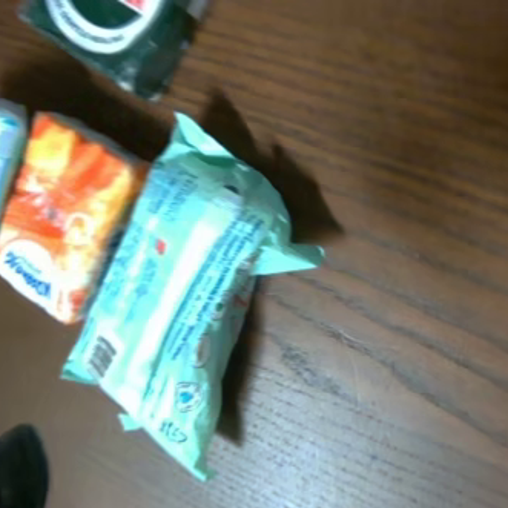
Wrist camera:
Which side of the packet at (79, 183), left or right from the camera's view, can a gripper come in from sideways with no risk of bumping the mint wipes pack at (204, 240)? -> left
Would the packet at (79, 183) have to shift left in the image to move horizontally toward the mint wipes pack? -> no
